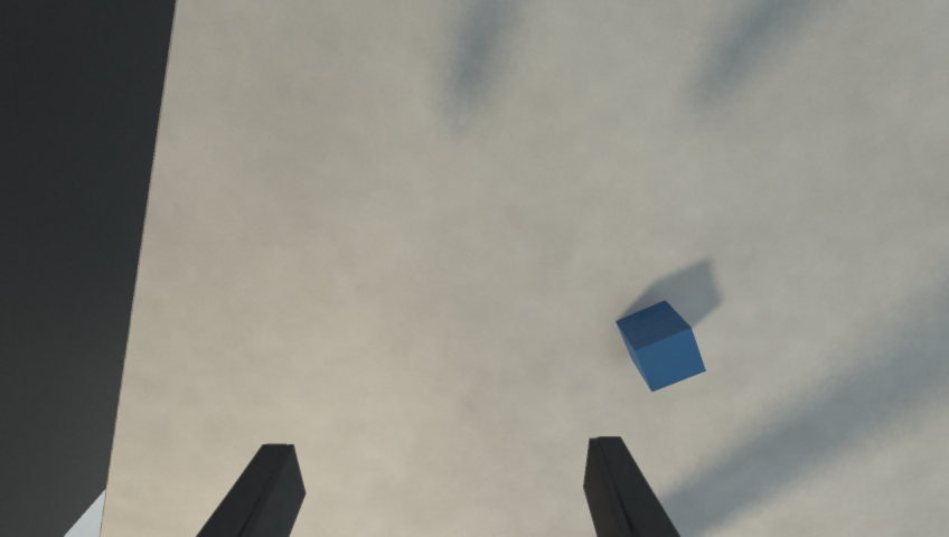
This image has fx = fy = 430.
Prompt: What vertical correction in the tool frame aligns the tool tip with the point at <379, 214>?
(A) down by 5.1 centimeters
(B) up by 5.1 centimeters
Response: (B) up by 5.1 centimeters

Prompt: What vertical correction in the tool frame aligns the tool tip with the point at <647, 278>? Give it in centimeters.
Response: Up by 1.1 centimeters

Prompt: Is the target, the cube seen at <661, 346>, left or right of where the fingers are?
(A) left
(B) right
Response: (B) right

